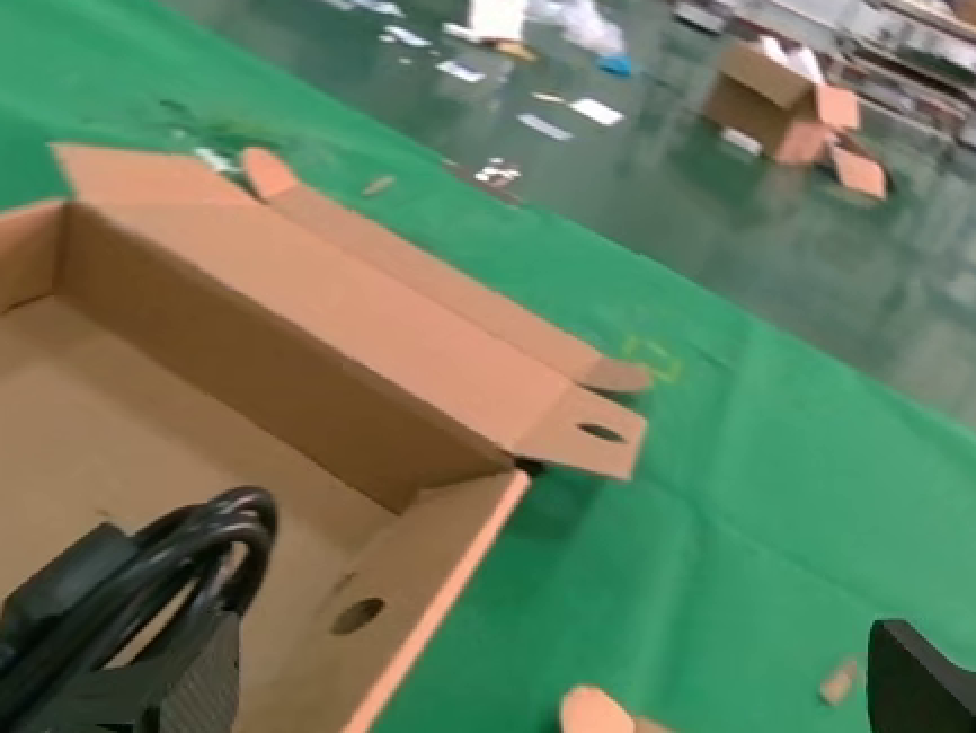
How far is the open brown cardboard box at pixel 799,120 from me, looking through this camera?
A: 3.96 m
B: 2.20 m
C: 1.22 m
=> A: 3.96 m
